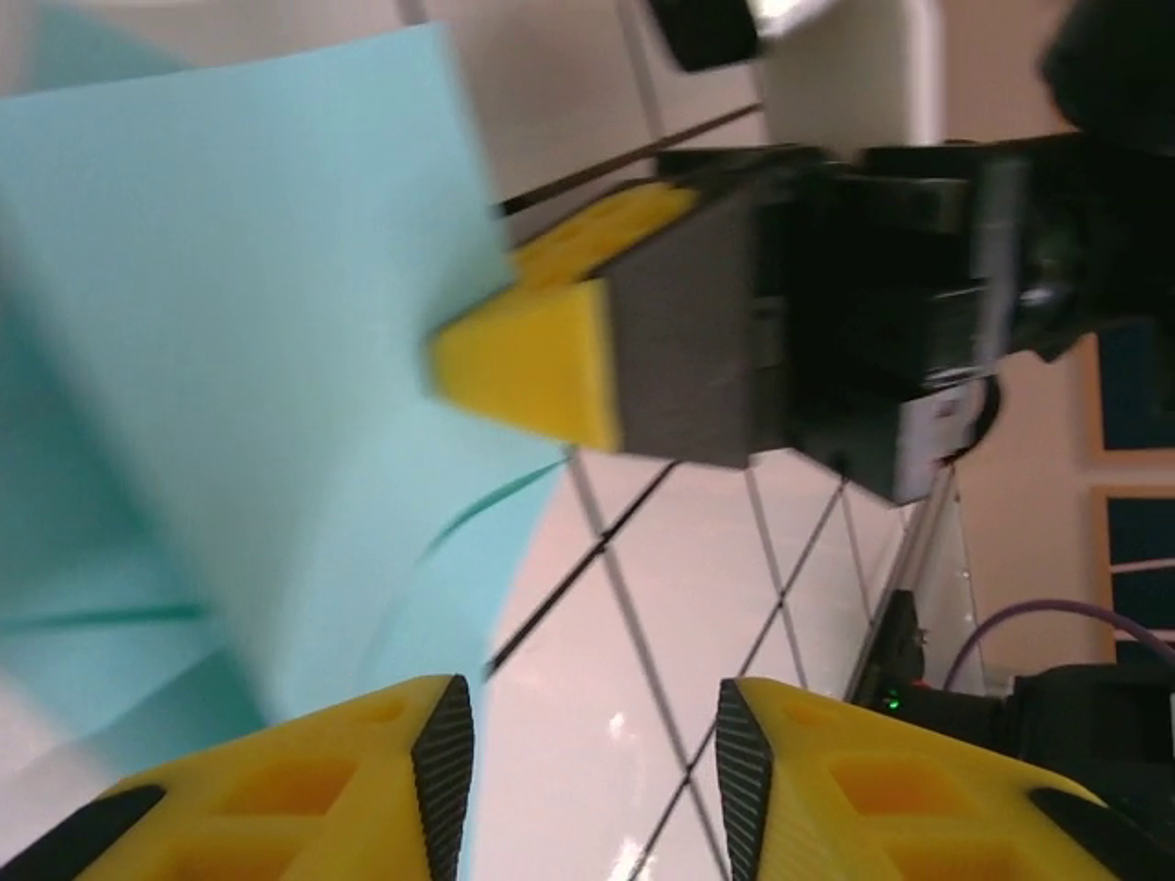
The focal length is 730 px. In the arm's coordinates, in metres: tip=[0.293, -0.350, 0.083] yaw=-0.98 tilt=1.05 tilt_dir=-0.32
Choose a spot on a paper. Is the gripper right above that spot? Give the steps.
Paper: pixel (243, 243)
Going straight down, the gripper lands at: (282, 647)
Gap right in the image ≈ -0.016 m
Gap up in the image ≈ 0.071 m
Image right, in the arm's axes = (cos(yaw), sin(yaw)) = (cos(-0.98), sin(-0.98)) = (0.557, -0.830)
Image up, in the arm's axes = (-sin(yaw), cos(yaw)) = (0.830, 0.557)
Move = gap right · image right + gap up · image up = -0.016 · (0.557, -0.830) + 0.071 · (0.830, 0.557) = (0.050, 0.053) m
New position = tip + move = (0.293, -0.350) + (0.050, 0.053) = (0.343, -0.297) m
Length of the move = √(0.050² + 0.053²) = 0.073 m
Lined up (within 0.02 m)? 0.073 ≥ 0.02, so no
